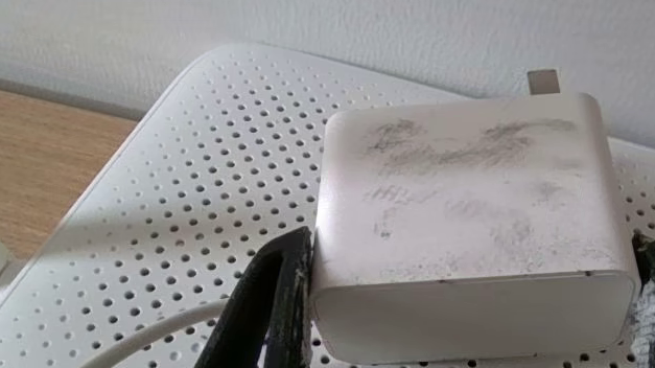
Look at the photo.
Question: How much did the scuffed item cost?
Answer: The photo can't show what it cost, so I can't tell.

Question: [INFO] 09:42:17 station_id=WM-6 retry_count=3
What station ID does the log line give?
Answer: WM-6

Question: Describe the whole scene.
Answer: A white, boxy power adapter with dark scuff marks and a metal prong sits on a white surface full of small holes. Dark gripper fingers reach in from the bottom and right edges, and a white cable runs along the lower left. Behind it is a pale textured wall, with a patch of wood-look surface at the left.

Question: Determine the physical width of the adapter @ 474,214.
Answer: Somewhere near 5.7 centimeters.

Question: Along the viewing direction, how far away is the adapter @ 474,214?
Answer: The camera is 13.0 centimeters from the adapter @ 474,214.

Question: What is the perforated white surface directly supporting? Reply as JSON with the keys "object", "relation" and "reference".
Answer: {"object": "white power adapter", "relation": "on", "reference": "perforated white surface"}

